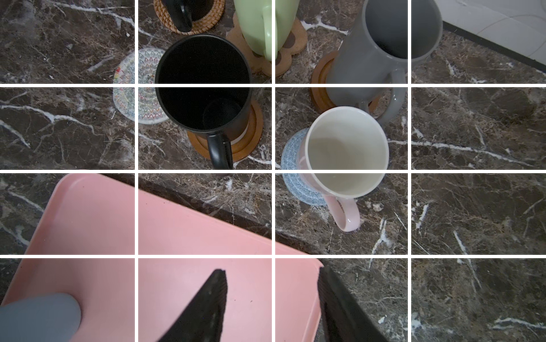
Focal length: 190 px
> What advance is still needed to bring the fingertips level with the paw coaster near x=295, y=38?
29.2 cm
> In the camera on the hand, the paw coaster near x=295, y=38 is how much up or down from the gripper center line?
Up: 12.4 cm
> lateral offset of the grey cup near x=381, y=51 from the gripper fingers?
Right: 10.3 cm
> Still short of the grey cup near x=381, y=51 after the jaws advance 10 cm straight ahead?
Yes
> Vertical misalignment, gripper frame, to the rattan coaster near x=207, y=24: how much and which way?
Up: 14.3 cm
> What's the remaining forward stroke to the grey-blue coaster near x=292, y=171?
18.5 cm
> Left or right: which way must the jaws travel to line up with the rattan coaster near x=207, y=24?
Left
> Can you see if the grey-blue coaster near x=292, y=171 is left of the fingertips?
No
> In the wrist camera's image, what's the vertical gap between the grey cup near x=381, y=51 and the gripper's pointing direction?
Up: 10.0 cm
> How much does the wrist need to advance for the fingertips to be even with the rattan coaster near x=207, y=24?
29.9 cm
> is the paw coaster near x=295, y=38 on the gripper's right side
Yes
